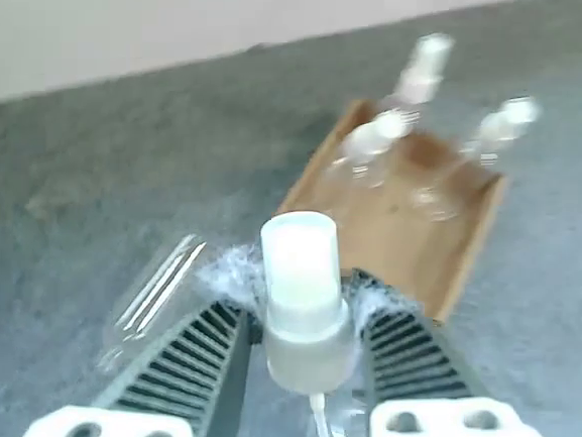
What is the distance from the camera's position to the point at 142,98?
1.447 feet

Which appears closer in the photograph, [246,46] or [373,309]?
[373,309]

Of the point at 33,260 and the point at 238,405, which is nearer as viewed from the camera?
the point at 238,405

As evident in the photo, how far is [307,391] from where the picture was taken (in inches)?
4.79

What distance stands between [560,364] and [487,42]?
359 millimetres

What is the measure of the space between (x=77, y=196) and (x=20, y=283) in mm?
83

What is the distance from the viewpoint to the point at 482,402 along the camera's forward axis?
3.12 inches

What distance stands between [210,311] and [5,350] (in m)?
0.30

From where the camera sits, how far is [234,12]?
429 mm

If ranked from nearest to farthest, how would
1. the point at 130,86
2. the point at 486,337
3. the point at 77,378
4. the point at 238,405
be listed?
the point at 238,405
the point at 77,378
the point at 486,337
the point at 130,86

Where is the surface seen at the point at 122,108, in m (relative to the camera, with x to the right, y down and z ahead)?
(-0.160, -0.104, 0.433)

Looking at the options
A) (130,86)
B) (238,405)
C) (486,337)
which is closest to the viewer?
(238,405)

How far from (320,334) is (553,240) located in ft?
1.28

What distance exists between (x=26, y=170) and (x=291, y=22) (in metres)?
0.29

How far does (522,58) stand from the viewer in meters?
0.53

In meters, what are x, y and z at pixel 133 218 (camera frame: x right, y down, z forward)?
(-0.134, 0.000, 0.389)

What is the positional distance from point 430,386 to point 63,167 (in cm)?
39.3

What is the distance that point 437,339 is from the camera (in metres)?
0.10

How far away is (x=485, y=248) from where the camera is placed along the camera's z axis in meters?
0.42

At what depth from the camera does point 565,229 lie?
433 mm

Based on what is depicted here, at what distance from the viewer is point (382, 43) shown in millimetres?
510

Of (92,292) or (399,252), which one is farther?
(399,252)

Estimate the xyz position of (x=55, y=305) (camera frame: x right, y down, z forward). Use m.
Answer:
(-0.180, 0.067, 0.350)
